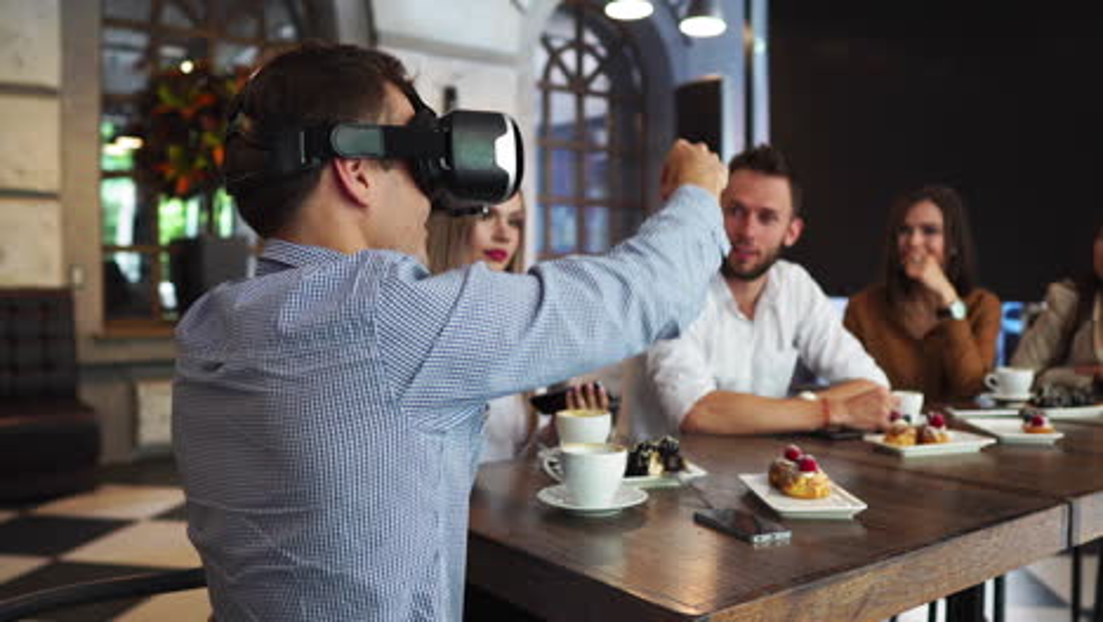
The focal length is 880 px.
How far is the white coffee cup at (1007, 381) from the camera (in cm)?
213.3
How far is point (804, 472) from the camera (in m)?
1.09
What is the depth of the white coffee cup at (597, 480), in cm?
102.7
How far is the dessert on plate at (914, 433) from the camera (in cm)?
148.7
